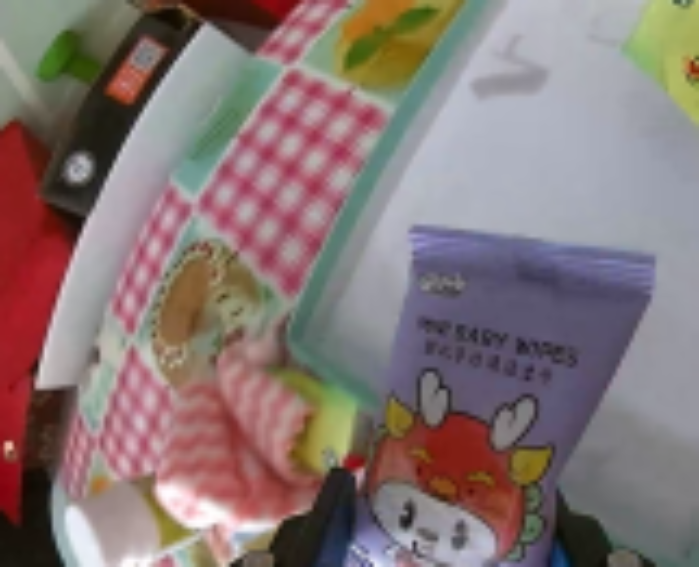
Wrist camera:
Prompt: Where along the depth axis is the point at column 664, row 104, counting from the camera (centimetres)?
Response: approx. 16.7 centimetres

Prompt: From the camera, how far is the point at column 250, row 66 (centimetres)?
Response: approx. 31.6 centimetres

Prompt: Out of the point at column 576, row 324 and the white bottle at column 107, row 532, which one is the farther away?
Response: the white bottle at column 107, row 532

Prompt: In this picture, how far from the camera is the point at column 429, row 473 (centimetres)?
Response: approx. 8.6 centimetres

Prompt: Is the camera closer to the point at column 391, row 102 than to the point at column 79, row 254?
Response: yes

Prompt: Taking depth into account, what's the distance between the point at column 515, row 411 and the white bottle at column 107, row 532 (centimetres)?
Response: approx. 24.9 centimetres

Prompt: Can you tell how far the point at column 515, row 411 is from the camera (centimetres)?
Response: approx. 8.0 centimetres

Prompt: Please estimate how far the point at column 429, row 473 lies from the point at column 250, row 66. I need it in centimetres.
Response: approx. 33.0 centimetres

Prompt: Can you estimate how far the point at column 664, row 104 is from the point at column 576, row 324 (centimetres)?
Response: approx. 17.3 centimetres

